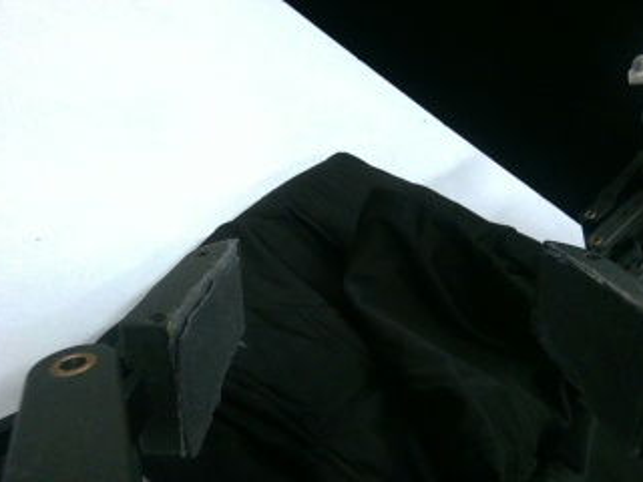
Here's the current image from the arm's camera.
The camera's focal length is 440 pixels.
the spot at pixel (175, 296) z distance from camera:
74 millimetres
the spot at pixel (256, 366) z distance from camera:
152 millimetres
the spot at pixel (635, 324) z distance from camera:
69 millimetres
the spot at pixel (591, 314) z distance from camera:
80 millimetres
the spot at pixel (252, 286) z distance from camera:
175 millimetres
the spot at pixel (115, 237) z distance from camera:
174 millimetres
